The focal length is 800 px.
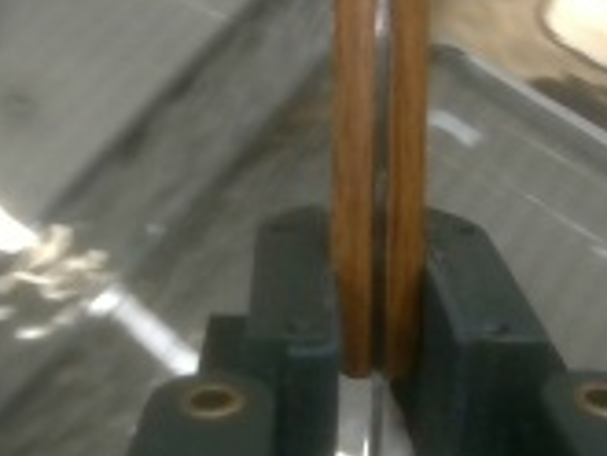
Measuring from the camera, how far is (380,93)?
0.278 feet

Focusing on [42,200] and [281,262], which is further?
[42,200]

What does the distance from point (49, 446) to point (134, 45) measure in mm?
159

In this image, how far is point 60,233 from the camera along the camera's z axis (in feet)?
0.640

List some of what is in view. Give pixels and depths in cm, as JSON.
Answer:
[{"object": "upright wooden handle", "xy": [384, 53], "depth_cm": 8.4}]

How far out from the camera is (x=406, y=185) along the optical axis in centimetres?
8.7

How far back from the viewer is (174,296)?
0.241 metres

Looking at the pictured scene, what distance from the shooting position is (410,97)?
0.277 ft

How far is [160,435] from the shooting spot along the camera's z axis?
64mm

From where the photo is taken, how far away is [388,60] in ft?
0.276

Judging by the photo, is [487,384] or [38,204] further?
[38,204]

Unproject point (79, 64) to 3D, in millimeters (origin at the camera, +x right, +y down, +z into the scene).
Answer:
(-84, -61, 298)

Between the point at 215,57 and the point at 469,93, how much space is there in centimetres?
12.6

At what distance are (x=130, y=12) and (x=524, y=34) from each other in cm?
15.1

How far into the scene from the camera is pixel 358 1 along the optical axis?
0.269ft

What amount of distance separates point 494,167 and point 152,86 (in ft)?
0.427

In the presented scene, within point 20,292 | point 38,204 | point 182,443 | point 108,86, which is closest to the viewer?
point 182,443

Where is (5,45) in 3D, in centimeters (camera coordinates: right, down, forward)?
(-11.2, -6.9, 29.8)
